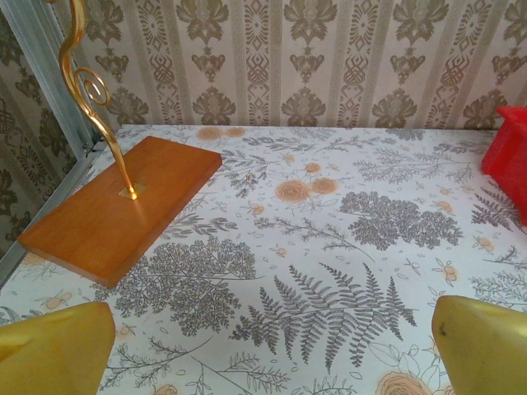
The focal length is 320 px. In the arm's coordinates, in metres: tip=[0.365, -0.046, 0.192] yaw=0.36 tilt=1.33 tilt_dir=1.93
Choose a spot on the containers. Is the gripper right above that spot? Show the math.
Containers: pixel (510, 155)
Where the gripper would land: below the image
Offset right in the image ≈ 0.290 m
Offset up in the image ≈ 0.276 m
Image right, in the arm's axes = (cos(yaw), sin(yaw)) = (cos(0.36), sin(0.36)) = (0.936, 0.352)
Image up, in the arm's axes = (-sin(yaw), cos(yaw)) = (-0.352, 0.936)
Move = offset right · image right + offset up · image up = 0.290 · (0.936, 0.352) + 0.276 · (-0.352, 0.936) = (0.174, 0.360) m
Goal = tip + move = (0.365, -0.046) + (0.174, 0.360) = (0.539, 0.314) m
Length of the move = √(0.174² + 0.360²) = 0.400 m
Lined up (within 0.02 m)? 0.400 ≥ 0.02, so no
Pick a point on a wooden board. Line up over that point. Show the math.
Wooden board: pixel (123, 206)
Where the gripper would land: below the image
Offset right in the image ≈ -0.163 m
Offset up in the image ≈ 0.219 m
Image right, in the arm's axes = (cos(yaw), sin(yaw)) = (cos(0.36), sin(0.36)) = (0.936, 0.352)
Image up, in the arm's axes = (-sin(yaw), cos(yaw)) = (-0.352, 0.936)
Move = offset right · image right + offset up · image up = -0.163 · (0.936, 0.352) + 0.219 · (-0.352, 0.936) = (-0.230, 0.148) m
Goal = tip + move = (0.365, -0.046) + (-0.230, 0.148) = (0.135, 0.102) m
Length of the move = √((-0.230)² + 0.148²) = 0.274 m
Lined up before moving (within 0.02 m)? 0.274 ≥ 0.02, so no
